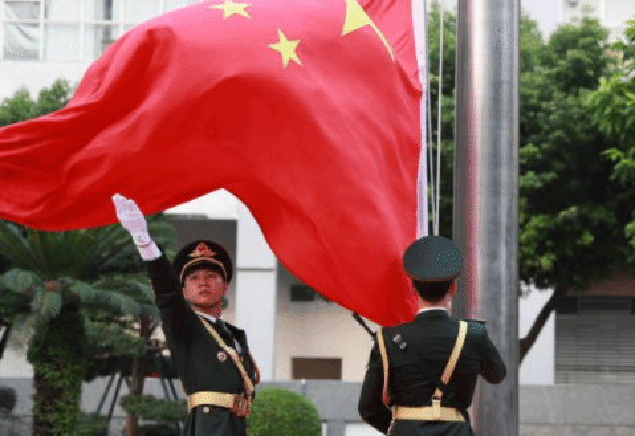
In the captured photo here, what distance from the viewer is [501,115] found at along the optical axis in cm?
896

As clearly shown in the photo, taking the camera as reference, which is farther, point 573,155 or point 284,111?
point 573,155

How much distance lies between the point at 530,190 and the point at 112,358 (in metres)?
7.35

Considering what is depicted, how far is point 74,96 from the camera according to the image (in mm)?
8592

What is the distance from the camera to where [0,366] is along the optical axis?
34.6m

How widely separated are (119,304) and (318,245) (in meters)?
12.1

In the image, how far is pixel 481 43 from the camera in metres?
8.97

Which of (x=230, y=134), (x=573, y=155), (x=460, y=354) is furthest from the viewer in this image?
(x=573, y=155)

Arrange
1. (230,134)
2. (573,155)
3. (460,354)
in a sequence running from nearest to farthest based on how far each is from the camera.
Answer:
(460,354) → (230,134) → (573,155)

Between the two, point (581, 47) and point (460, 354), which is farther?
point (581, 47)

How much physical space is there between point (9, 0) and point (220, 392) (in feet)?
93.0

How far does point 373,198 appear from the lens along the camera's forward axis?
8.44 meters

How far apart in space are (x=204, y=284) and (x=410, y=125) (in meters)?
1.80

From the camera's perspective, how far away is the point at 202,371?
757 cm

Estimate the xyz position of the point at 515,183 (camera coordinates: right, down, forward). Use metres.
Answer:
(1.09, -0.19, 8.95)

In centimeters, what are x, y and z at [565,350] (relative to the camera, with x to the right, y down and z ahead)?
(533, 285, 3488)

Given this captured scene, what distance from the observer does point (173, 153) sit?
8343 mm

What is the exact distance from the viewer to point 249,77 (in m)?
8.42

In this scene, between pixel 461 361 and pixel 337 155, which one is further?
pixel 337 155

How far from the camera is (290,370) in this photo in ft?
119

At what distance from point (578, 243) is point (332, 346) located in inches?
416

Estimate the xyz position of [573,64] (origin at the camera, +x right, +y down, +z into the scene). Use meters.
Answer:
(4.29, -2.58, 27.28)

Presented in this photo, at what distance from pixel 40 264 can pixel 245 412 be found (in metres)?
12.9
